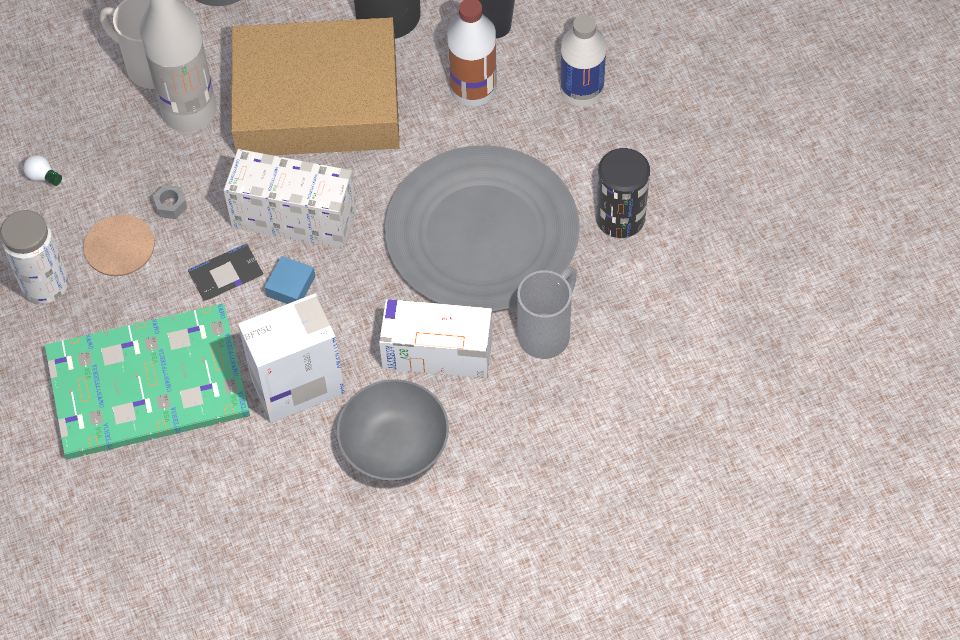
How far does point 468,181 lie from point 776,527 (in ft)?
2.05

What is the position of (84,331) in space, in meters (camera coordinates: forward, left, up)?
(2.686, 0.510, -0.015)

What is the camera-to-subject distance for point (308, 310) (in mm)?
2520

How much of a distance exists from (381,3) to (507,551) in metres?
0.79

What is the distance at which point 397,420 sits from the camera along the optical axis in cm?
261.2

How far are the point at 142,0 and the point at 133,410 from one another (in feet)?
1.92

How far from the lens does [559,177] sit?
276.6 cm

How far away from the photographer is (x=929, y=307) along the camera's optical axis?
2.68 metres

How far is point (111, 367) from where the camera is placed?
2.64m

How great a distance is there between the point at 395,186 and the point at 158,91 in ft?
1.11

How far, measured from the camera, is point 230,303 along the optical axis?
2.70 m

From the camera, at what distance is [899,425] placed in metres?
2.60

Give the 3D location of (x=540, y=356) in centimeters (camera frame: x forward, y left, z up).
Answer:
(265.0, -7.7, -4.6)

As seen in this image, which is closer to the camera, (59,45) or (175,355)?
(175,355)

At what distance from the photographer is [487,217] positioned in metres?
2.75
